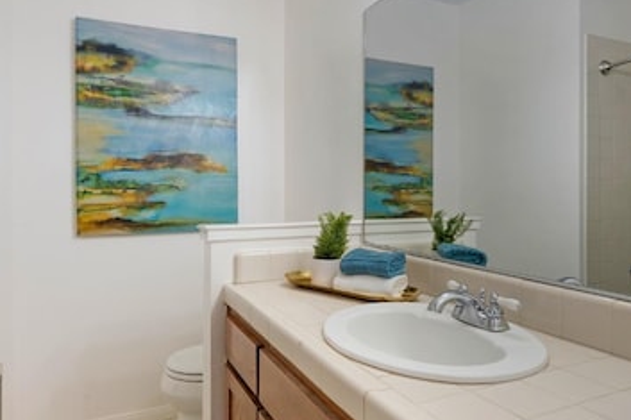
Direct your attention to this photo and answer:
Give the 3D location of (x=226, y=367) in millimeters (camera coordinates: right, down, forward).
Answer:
(-289, 507, 1510)

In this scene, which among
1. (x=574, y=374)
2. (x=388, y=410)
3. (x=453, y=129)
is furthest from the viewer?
(x=453, y=129)

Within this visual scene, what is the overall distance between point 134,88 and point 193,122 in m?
0.32

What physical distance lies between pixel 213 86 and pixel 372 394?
202 centimetres

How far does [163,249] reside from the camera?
2344mm

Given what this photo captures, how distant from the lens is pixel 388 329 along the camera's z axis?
1215 mm

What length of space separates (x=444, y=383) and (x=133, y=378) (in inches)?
77.5

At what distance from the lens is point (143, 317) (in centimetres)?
232

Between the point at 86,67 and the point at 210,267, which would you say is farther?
the point at 86,67

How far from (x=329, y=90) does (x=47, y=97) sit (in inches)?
51.0

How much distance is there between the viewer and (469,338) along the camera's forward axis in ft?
3.51

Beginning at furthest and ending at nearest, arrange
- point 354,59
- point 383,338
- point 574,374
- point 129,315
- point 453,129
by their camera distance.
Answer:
point 129,315 → point 354,59 → point 453,129 → point 383,338 → point 574,374

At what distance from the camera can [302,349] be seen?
94 cm

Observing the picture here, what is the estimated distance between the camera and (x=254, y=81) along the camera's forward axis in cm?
252

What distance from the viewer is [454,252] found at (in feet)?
4.63

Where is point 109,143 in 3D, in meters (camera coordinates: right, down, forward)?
(-0.98, -0.32, 2.20)

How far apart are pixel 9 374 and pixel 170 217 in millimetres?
948

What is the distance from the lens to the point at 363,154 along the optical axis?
1.84 meters

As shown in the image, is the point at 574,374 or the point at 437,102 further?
the point at 437,102

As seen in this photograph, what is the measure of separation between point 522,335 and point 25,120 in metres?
2.15

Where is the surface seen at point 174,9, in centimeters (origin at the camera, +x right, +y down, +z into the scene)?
(-72, -102, 234)

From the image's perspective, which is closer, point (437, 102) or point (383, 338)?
point (383, 338)

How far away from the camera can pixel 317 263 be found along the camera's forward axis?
4.77 ft
